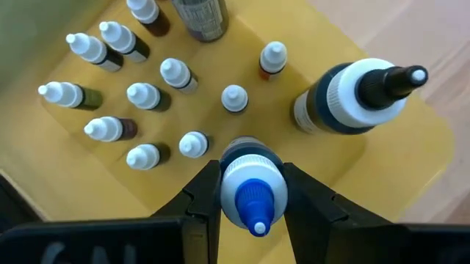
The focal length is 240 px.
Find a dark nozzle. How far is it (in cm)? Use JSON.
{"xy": [387, 84], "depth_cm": 7.9}
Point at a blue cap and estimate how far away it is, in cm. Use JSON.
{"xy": [253, 196], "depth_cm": 7.7}
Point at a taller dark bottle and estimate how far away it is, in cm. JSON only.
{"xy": [203, 13], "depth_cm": 14.6}
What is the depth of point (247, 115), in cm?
19.2
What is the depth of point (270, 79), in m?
0.187
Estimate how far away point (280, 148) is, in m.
0.191
